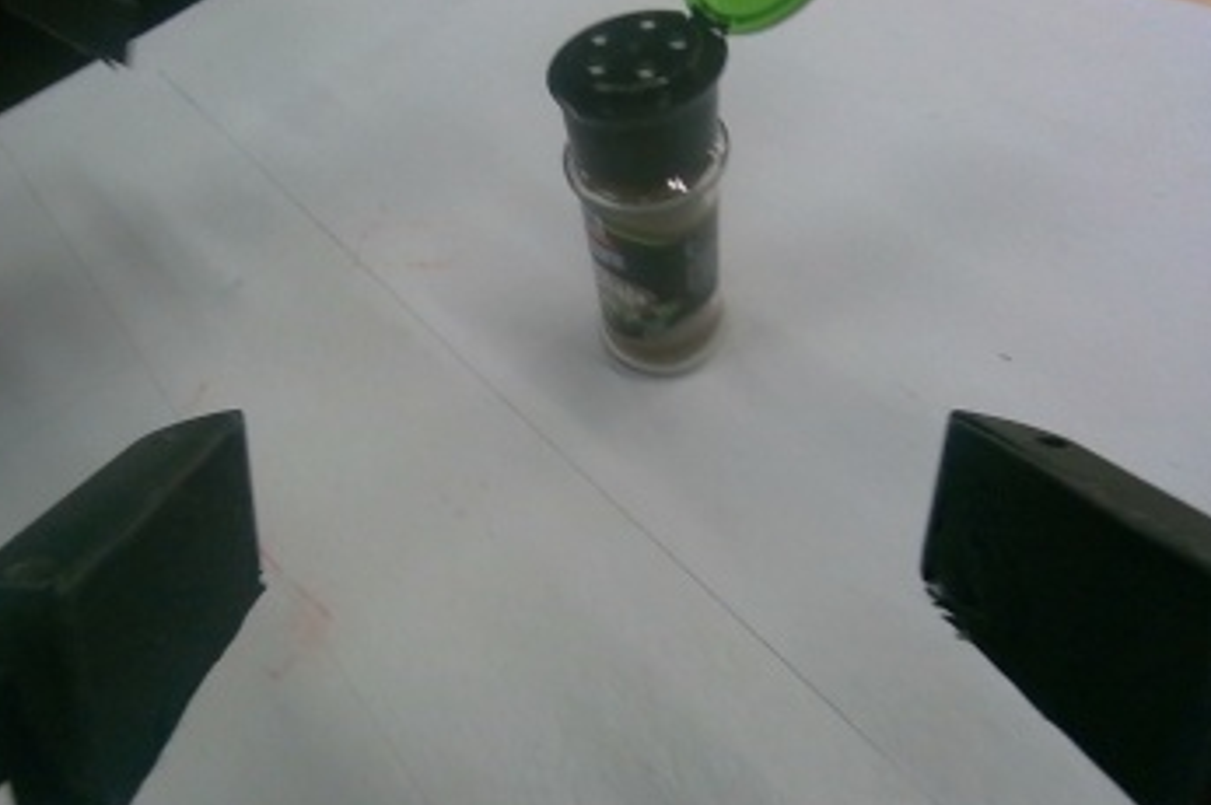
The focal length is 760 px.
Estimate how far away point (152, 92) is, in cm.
41.3
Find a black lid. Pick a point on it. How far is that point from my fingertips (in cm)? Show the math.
Where the fingertips would meet: pixel (579, 460), depth ~ 11.2 cm
Black lid: pixel (638, 68), depth ~ 16.5 cm
Forward = object depth - fingertip depth = 16.5 - 11.2 = 5.3 cm
Right of the fingertips ~ 1.7 cm
Down from the fingertips ~ -8.1 cm
Straight-line distance = sqrt(forward**2 + right**2 + down**2) = sqrt(5.3**2 + 1.7**2 + (-8.1)**2) = 9.8 cm
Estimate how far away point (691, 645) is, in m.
0.20
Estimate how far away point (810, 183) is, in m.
0.28
